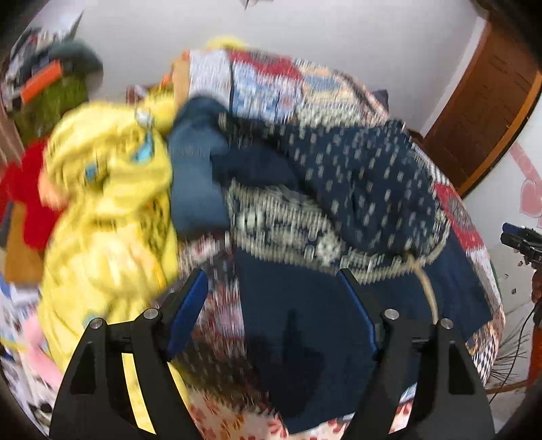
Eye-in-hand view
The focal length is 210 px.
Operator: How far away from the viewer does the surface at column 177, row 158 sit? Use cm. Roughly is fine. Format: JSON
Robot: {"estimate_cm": 29}
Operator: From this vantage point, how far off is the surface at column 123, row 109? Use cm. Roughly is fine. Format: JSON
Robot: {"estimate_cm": 26}
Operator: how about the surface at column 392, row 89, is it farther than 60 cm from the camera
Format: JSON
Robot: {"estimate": true}
